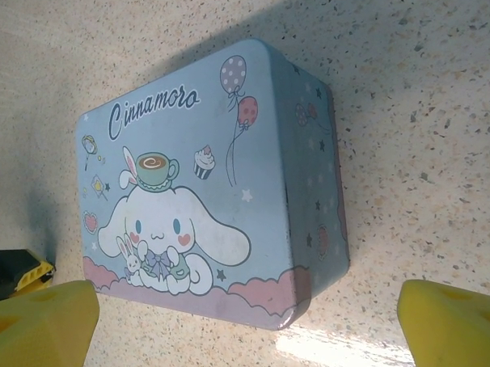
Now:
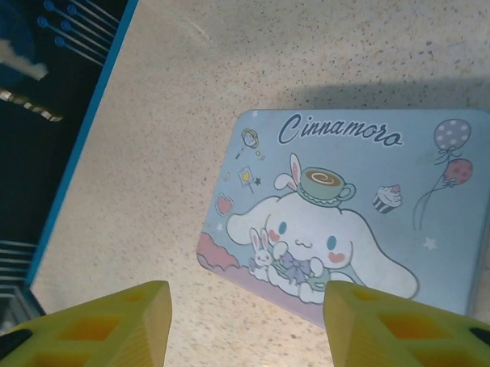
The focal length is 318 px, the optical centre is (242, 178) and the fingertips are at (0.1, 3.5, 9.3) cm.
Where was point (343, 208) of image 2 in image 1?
[175, 187]
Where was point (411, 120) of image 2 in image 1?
[200, 71]
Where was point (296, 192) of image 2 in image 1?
[137, 185]
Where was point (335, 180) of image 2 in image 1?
[161, 161]
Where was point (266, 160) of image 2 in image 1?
[107, 162]
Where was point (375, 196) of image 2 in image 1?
[194, 164]
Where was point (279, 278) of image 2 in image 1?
[150, 279]
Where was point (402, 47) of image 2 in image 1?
out of view
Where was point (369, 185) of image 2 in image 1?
[187, 155]
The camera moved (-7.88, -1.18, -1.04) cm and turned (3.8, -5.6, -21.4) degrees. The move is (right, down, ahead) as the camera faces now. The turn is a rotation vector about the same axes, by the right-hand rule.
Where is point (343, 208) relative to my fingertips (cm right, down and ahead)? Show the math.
Match in image 1: (175, 187)
Lens distortion: small
Without the rotation = (175, 187) rotated by (-3.8, 5.6, 21.4) degrees = (204, 188)
Disparity in x = 204 - 343 = -139 px
Pixels from centre = 204 - 242 = -38 px
Depth = (focal length * move right - pixels from centre * move ahead) / disparity = (318 * (-7.88) - (-38) * (-1.04)) / (-139) = (-2505.84 - 39.52) / (-139) = -2545.36 / (-139) = 18.3 cm
Right of the camera = (x - centre x) * depth / focal length = (343 - 242) * 18.3 / 318 = 5.8 cm
Down from the camera = (y - centre y) * depth / focal length = (208 - 178) * 18.3 / 318 = 1.7 cm
From the fingertips = (right, down, depth) - fingertips = (5.8, 1.7, 18.3) - (0.1, 3.5, 9.3) = (5.7, -1.8, 9.0) cm
Between the fingers? no
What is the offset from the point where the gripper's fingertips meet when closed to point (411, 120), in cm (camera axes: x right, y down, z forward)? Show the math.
Match in image 1: (200, 71)
Lens distortion: small
Without the rotation = (200, 71) rotated by (-3.8, 5.6, 21.4) degrees = (268, 92)
Disparity in x = 268 - 411 = -143 px
Pixels from centre = 268 - 242 = 26 px
Depth = (focal length * move right - pixels from centre * move ahead) / disparity = (318 * (-7.88) - 26 * (-1.04)) / (-143) = (-2505.84 - (-27.04)) / (-143) = -2478.8 / (-143) = 17.3 cm
Right of the camera = (x - centre x) * depth / focal length = (411 - 242) * 17.3 / 318 = 9.2 cm
Down from the camera = (y - centre y) * depth / focal length = (120 - 178) * 17.3 / 318 = -3.2 cm
From the fingertips = (right, down, depth) - fingertips = (9.2, -3.2, 17.3) - (0.1, 3.5, 9.3) = (9.1, -6.7, 8.0) cm
Between the fingers? no
